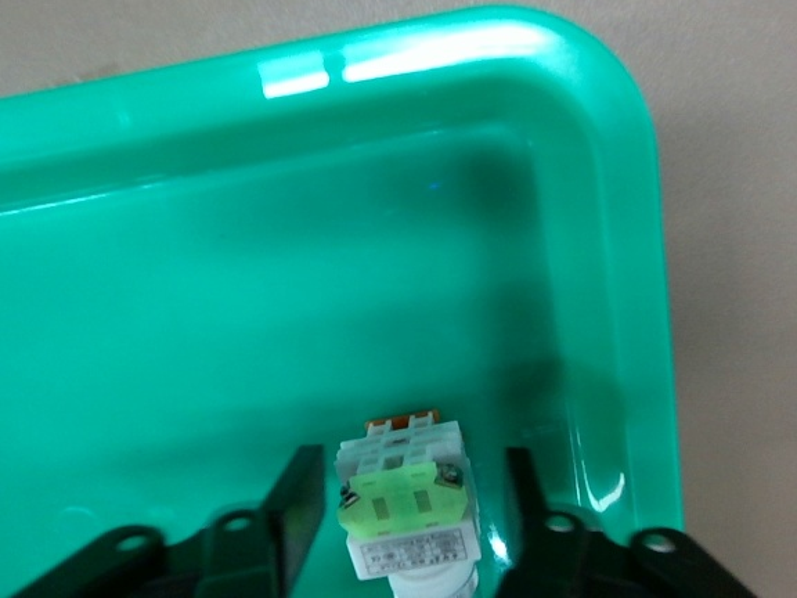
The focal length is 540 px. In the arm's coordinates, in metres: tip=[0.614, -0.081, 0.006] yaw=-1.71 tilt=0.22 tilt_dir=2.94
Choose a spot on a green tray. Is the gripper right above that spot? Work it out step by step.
Green tray: at (271, 248)
Where the gripper would land: (413, 474)
Gap right in the picture: about -0.041 m
Gap up in the picture: about 0.068 m
Picture right, in the arm's axes = (cos(yaw), sin(yaw)) = (cos(-1.71), sin(-1.71)) = (-0.139, -0.990)
Picture up, in the arm's axes = (-sin(yaw), cos(yaw)) = (0.990, -0.139)
Move = gap right * picture right + gap up * picture up = -0.041 * (-0.139, -0.990) + 0.068 * (0.990, -0.139) = (0.073, 0.031) m
Target = tip + move = (0.614, -0.081) + (0.073, 0.031) = (0.687, -0.050) m
Length of the move = sqrt(0.073^2 + 0.031^2) = 0.079 m
Lined up (within 0.02 m)? 0.079 >= 0.02, so no
